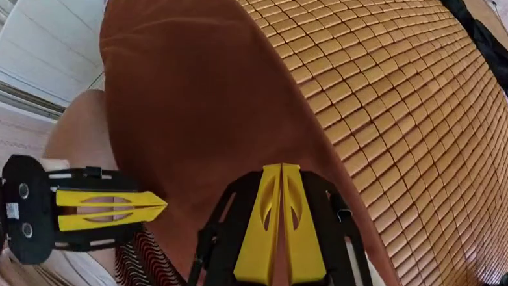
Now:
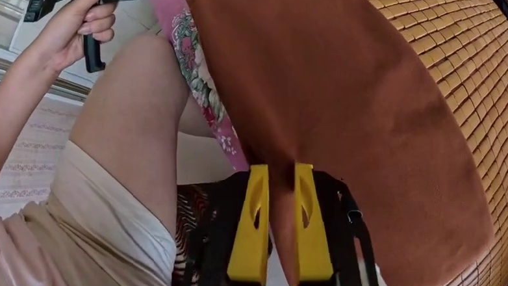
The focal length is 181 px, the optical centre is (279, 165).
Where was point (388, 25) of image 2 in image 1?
[295, 95]
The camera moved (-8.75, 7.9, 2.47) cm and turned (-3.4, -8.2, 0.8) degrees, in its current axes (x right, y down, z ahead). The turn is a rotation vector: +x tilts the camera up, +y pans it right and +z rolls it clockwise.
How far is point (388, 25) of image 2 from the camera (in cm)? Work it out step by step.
In image 1: (295, 95)
Lens distortion: too large to triangulate
Depth: about 15.3 cm
